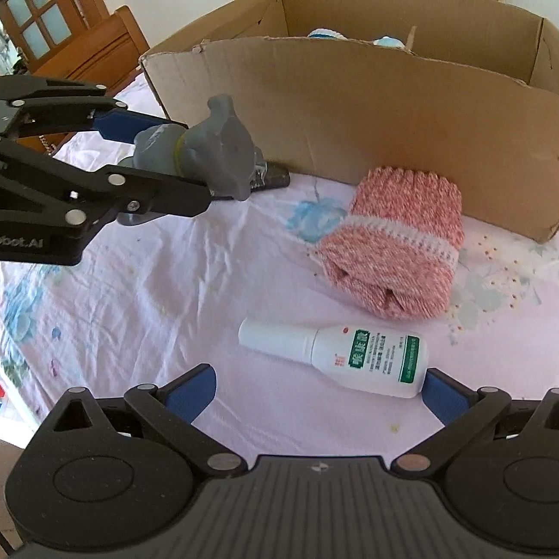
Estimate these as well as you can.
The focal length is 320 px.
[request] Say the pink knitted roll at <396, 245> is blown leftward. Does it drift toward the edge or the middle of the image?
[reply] the middle
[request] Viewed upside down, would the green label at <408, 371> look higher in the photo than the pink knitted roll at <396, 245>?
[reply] yes
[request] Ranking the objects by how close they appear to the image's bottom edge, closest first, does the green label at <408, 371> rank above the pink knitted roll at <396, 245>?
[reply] yes
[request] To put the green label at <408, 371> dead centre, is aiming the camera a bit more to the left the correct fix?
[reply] no
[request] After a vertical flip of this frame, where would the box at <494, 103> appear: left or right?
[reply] right
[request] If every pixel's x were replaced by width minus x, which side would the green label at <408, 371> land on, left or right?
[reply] left
